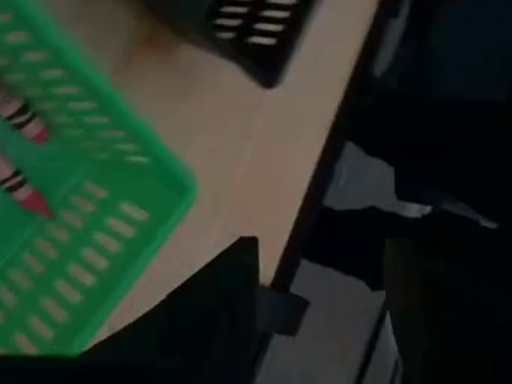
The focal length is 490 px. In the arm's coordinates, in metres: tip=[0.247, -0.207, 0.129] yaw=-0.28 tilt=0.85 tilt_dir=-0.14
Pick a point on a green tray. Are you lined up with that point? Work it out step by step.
Green tray: at (97, 226)
Spot straight below the gripper: (60, 173)
Gap right in the image ≈ 0.001 m
Gap up in the image ≈ -0.017 m
Image right, in the arm's axes = (cos(yaw), sin(yaw)) = (cos(-0.28), sin(-0.28)) = (0.961, -0.276)
Image up, in the arm's axes = (-sin(yaw), cos(yaw)) = (0.276, 0.961)
Move = gap right · image right + gap up · image up = 0.001 · (0.961, -0.276) + (-0.017) · (0.276, 0.961) = (-0.004, -0.017) m
Target = tip + move = (0.247, -0.207) + (-0.004, -0.017) = (0.243, -0.224) m
Distance to move = √((-0.004)² + (-0.017)²) = 0.017 m
Lined up (within 0.02 m)? 0.017 < 0.02, so yes
